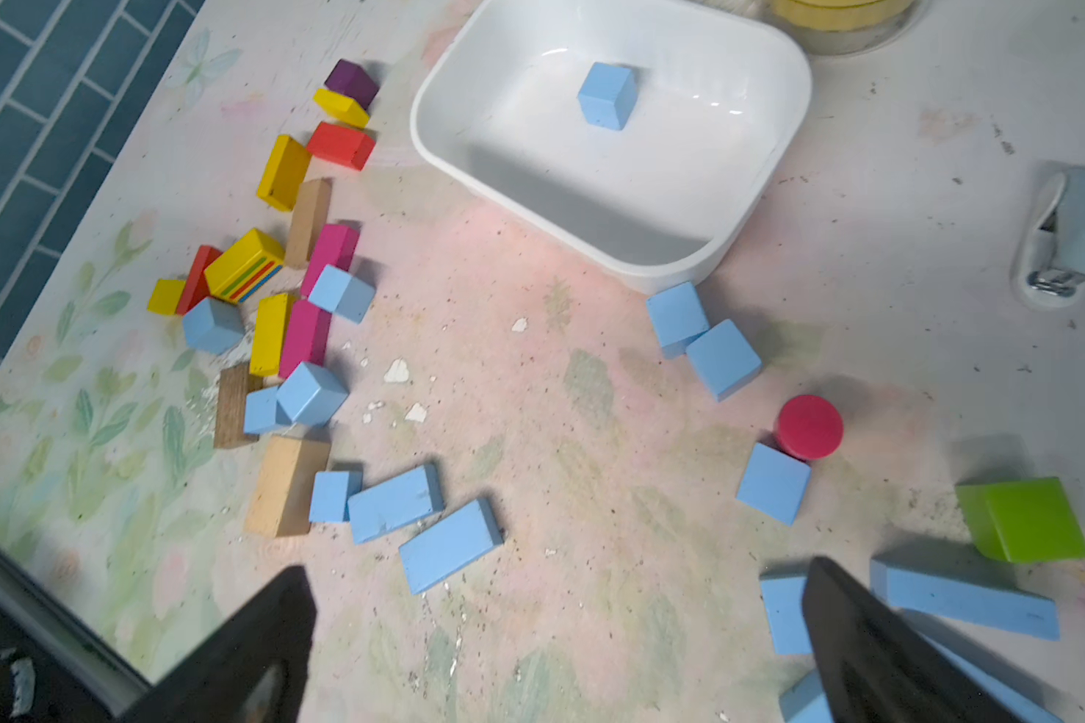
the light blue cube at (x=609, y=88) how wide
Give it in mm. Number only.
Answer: 41
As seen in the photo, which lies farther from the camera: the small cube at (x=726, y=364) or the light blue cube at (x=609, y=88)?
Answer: light blue cube
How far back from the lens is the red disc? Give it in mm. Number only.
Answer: 252
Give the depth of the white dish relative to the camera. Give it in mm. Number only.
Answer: 352
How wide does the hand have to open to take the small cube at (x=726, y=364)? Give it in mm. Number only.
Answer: 31
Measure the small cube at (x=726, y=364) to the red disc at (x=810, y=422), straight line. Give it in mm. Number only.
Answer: 48
